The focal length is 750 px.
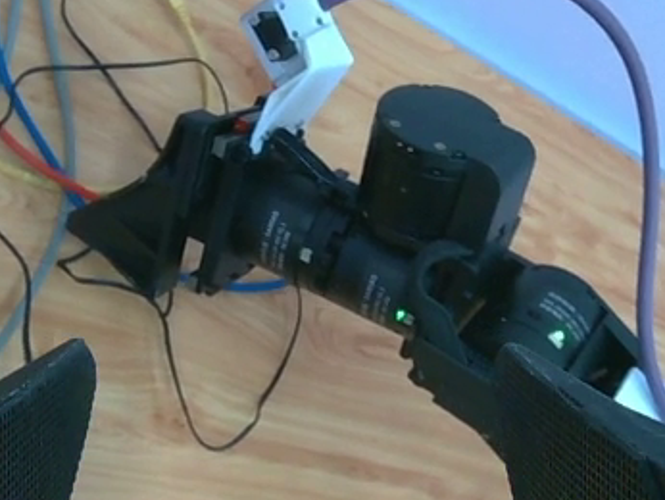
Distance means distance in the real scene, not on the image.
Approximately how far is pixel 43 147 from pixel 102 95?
0.074 m

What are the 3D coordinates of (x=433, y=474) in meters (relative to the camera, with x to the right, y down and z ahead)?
(0.078, 0.175, 0.590)

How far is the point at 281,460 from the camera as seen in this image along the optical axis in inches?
20.05

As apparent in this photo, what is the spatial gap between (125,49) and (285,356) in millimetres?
245

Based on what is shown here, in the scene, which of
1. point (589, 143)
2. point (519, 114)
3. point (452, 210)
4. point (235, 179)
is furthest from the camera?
point (589, 143)

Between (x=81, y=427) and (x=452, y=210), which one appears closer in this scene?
(x=81, y=427)

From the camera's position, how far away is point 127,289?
1.544 feet

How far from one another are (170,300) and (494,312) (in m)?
0.229

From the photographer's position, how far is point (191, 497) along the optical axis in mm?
462

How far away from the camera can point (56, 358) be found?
12.3 cm

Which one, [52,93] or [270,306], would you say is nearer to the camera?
[52,93]

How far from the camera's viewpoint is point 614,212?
0.874m

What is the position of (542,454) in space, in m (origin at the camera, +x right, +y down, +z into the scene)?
(0.033, 0.032, 0.118)

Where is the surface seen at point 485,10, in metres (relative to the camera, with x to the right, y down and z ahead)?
(0.149, -0.234, 0.740)

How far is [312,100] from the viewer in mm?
374

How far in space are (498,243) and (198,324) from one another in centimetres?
23.1

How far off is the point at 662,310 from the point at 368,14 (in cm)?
48.5

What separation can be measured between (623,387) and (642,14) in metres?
0.510

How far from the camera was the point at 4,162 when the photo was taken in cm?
44.5

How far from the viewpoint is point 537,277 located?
354 millimetres

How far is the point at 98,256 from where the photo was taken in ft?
1.535

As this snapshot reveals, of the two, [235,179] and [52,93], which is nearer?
[235,179]

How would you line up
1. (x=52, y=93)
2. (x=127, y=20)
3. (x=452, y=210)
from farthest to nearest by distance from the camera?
(x=127, y=20) > (x=52, y=93) > (x=452, y=210)
